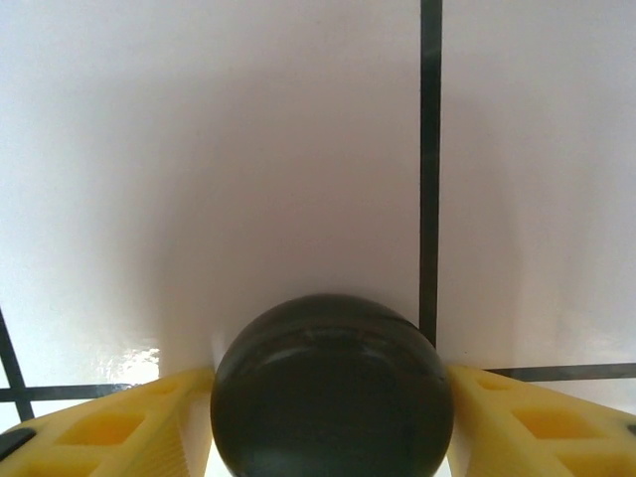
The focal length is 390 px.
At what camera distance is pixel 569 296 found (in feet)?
0.282

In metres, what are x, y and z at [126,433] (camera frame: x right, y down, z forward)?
(-0.035, 0.035, 0.071)

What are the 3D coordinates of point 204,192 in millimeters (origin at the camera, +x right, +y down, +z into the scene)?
(-24, -10, 81)

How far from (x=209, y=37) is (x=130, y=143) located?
26 mm

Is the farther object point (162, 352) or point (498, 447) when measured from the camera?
point (162, 352)

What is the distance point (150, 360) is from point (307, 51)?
77 millimetres

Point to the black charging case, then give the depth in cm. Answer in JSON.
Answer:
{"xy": [331, 388], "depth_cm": 7.8}

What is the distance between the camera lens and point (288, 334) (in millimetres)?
78

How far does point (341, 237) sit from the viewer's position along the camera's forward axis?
8.3 cm

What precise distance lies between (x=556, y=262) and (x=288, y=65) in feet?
0.226

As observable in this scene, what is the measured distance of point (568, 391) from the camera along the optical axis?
0.092 meters

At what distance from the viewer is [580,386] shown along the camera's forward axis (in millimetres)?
92

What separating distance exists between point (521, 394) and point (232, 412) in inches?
2.23

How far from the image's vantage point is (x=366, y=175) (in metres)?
0.080

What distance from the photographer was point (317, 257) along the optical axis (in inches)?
3.34

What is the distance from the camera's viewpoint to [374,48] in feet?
0.240

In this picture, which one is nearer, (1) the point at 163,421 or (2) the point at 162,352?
(1) the point at 163,421
